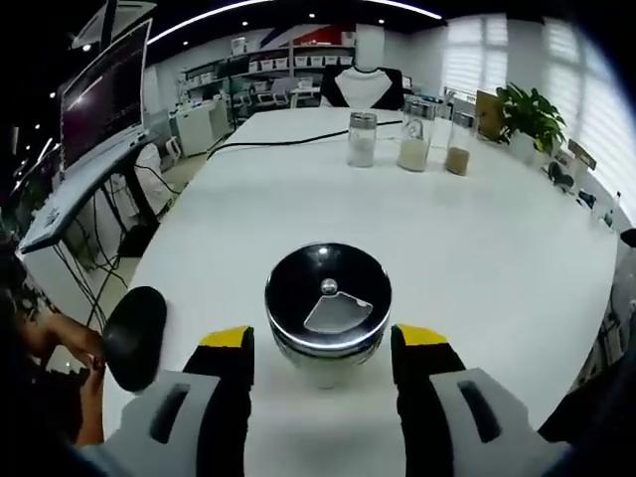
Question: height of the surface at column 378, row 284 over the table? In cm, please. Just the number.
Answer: 7.7

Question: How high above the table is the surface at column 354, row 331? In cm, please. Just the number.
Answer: 7.4

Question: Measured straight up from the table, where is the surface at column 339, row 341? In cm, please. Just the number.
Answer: 7.3

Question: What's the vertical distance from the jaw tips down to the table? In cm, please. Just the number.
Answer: 2.3

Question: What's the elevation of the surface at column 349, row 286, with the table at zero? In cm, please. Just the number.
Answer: 7.7

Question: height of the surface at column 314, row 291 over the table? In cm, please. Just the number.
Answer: 7.7

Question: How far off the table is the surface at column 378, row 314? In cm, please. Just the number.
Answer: 7.4

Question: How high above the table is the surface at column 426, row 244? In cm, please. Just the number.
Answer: 0.0

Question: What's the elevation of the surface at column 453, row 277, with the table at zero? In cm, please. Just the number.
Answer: 0.0

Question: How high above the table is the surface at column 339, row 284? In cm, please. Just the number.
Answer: 7.7

